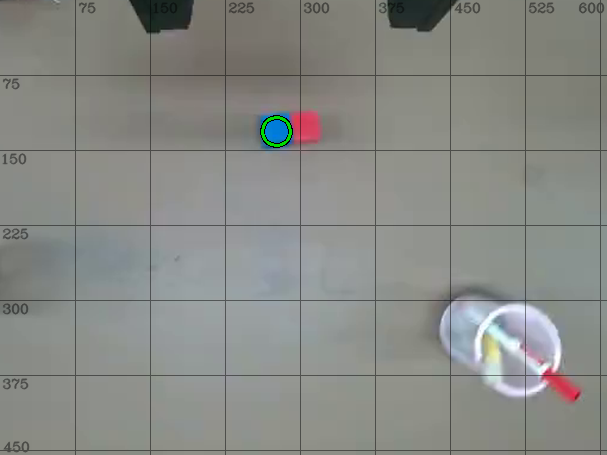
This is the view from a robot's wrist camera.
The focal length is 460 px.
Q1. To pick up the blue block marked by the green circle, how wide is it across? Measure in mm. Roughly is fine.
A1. ~38 mm

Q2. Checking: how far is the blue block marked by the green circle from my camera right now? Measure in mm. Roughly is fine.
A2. ~564 mm

